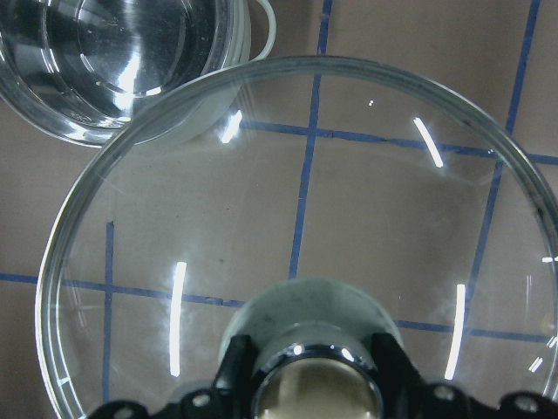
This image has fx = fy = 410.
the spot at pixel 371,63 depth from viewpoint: 7.1 inches
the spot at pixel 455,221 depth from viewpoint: 20.2 inches
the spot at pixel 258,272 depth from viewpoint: 20.8 inches
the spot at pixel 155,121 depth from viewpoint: 7.2 inches
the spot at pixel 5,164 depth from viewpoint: 20.3 inches
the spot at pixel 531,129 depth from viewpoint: 19.2 inches
